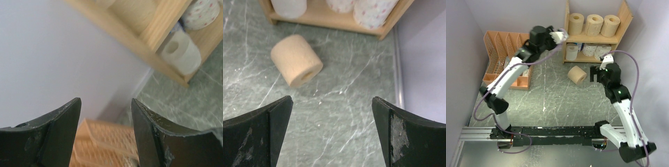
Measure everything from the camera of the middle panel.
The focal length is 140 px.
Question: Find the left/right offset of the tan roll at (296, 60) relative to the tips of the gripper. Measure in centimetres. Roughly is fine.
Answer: left by 10 cm

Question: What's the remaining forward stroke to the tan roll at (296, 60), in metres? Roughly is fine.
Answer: approx. 0.19 m

